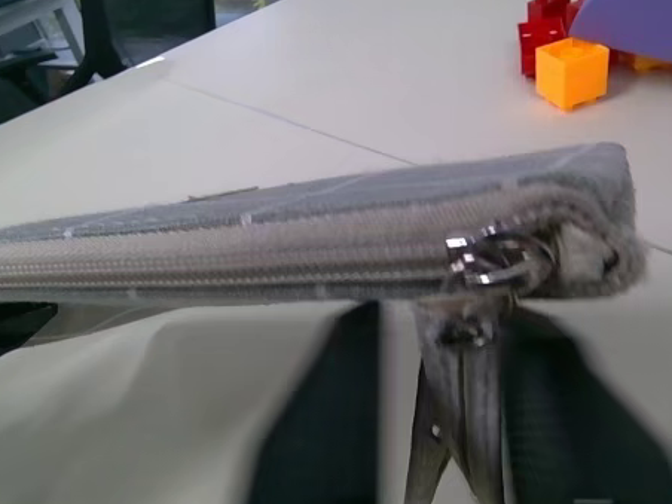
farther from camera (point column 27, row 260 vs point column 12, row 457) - point column 12, row 457
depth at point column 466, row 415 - 8.0 centimetres
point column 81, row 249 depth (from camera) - 8.8 centimetres
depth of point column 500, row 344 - 7.2 centimetres
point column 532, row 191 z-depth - 6.8 centimetres
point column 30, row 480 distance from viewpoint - 22.5 centimetres
